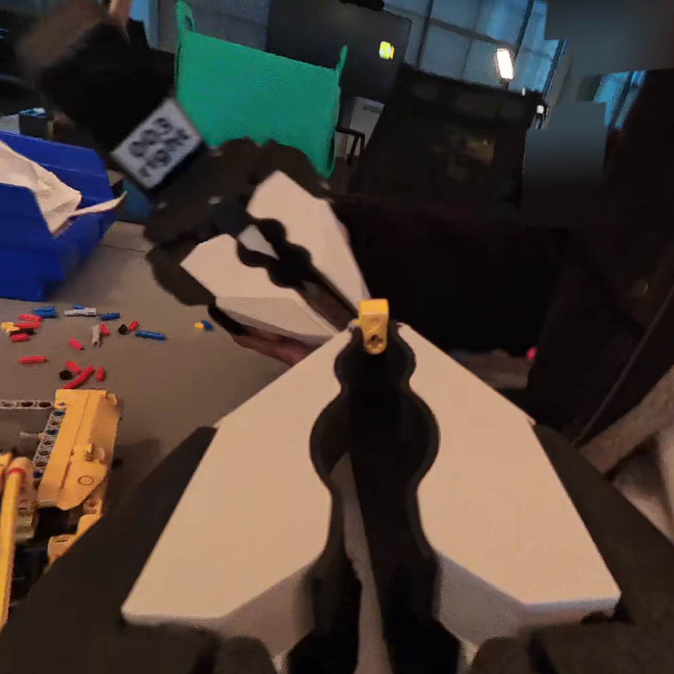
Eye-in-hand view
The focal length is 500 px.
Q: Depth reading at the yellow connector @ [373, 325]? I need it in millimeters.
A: 134 mm
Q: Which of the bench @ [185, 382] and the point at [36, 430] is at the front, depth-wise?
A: the point at [36, 430]
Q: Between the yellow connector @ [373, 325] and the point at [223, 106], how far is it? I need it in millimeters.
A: 1327 mm
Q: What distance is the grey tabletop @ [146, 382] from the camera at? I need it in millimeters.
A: 394 mm
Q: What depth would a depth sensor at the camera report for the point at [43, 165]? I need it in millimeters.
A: 606 mm
